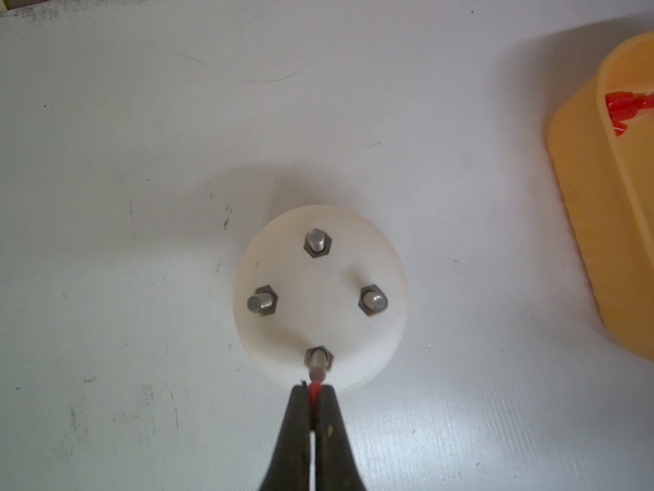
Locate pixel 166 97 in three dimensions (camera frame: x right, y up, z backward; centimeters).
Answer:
(-16.5, 14.2, -27.3)

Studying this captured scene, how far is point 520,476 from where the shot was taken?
0.781 ft

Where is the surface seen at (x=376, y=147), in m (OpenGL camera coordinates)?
(0.047, 0.090, -0.269)

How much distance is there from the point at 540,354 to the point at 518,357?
0.77 inches

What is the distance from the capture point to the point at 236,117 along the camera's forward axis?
0.271 m

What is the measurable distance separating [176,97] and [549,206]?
0.377 m

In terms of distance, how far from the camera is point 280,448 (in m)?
0.066

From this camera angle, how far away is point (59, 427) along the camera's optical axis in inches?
9.26

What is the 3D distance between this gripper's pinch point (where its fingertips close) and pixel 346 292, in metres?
0.043

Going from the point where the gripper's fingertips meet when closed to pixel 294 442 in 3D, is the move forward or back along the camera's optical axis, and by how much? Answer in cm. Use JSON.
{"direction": "back", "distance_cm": 2.7}

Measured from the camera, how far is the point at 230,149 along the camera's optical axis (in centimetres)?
26.7

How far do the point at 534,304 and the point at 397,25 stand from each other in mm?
286

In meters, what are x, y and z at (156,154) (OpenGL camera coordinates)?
(-0.172, 0.085, -0.265)

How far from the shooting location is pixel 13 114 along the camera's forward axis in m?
0.269

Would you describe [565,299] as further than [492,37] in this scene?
No

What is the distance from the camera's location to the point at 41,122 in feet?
0.881

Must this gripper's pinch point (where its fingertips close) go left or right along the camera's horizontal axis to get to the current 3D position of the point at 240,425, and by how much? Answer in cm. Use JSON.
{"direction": "left", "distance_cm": 7.3}

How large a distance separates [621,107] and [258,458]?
1.451 ft

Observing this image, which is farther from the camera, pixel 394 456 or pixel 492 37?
pixel 492 37

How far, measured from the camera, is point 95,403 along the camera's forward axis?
23.8cm

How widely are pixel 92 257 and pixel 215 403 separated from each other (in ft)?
0.578

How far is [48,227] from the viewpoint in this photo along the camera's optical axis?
10.06 inches

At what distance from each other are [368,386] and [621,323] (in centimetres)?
20.6

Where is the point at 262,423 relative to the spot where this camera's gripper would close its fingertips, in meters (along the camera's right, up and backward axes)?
(-0.053, -0.097, -0.143)

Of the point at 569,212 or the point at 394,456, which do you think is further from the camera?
the point at 569,212
